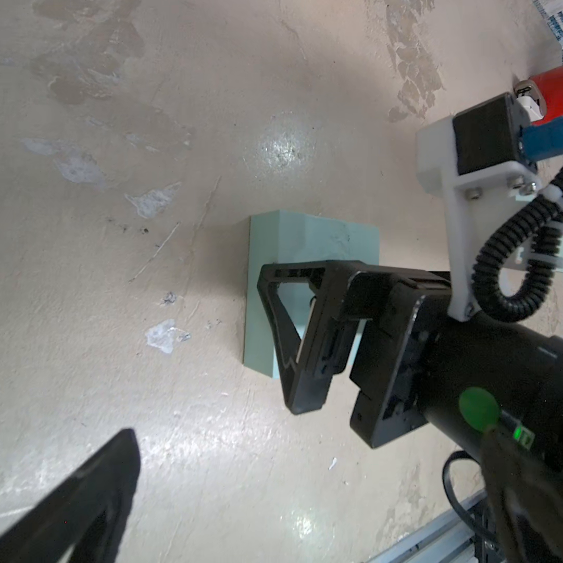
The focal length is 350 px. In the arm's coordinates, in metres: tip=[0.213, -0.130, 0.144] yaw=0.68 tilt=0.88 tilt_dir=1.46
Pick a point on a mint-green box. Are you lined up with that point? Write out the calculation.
Mint-green box: at (316, 242)
Where the gripper would land, going straight down: (163, 362)
Gap right in the image ~ 0.078 m
Gap up in the image ~ 0.063 m
Image right, in the arm's axes = (cos(yaw), sin(yaw)) = (cos(0.68), sin(0.68)) = (0.778, 0.629)
Image up, in the arm's axes = (-sin(yaw), cos(yaw)) = (-0.629, 0.778)
Move = gap right * image right + gap up * image up = 0.078 * (0.778, 0.629) + 0.063 * (-0.629, 0.778) = (0.021, 0.098) m
Goal = tip + move = (0.213, -0.130) + (0.021, 0.098) = (0.234, -0.032) m
Distance to move = sqrt(0.021**2 + 0.098**2) = 0.100 m
Lined up (within 0.02 m)? 0.100 >= 0.02, so no
